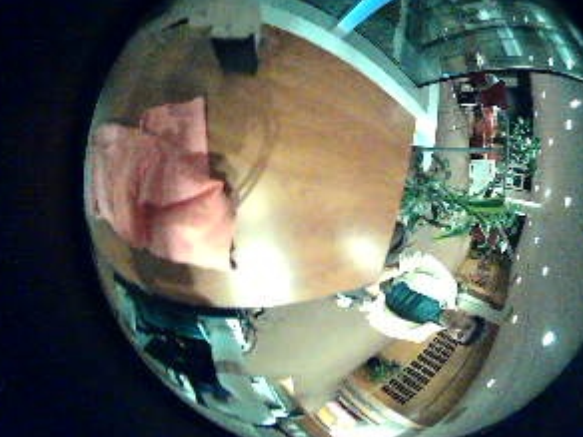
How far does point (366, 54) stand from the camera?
38.7 cm

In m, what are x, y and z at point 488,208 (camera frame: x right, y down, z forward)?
(0.618, 0.013, 0.205)

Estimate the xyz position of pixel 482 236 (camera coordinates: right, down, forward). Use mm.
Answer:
(5907, 1097, 2266)

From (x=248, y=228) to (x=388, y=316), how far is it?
872mm

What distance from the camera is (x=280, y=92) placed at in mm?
227

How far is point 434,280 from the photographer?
23.02 inches

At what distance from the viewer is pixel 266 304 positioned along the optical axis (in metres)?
0.373

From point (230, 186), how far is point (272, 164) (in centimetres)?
8.4

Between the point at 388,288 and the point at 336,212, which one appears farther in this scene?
the point at 388,288

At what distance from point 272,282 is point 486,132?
508.3cm

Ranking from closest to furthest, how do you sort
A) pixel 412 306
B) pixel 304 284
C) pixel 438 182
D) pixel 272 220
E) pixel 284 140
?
pixel 284 140, pixel 272 220, pixel 304 284, pixel 438 182, pixel 412 306

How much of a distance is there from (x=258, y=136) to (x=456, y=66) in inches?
42.87

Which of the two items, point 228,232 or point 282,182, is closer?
point 228,232

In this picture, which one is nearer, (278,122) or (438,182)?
(278,122)

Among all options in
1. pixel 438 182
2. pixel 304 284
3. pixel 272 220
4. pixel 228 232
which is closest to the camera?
pixel 228 232

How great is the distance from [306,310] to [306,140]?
1603 millimetres

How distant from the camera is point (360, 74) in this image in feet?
0.749

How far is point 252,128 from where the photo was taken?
24.3cm

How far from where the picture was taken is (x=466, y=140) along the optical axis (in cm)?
152.9

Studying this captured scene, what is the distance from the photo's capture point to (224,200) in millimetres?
228

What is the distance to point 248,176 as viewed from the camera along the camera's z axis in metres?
0.272

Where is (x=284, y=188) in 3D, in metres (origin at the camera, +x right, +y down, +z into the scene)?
(-0.015, -0.056, 0.293)

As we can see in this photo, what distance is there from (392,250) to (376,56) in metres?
0.987
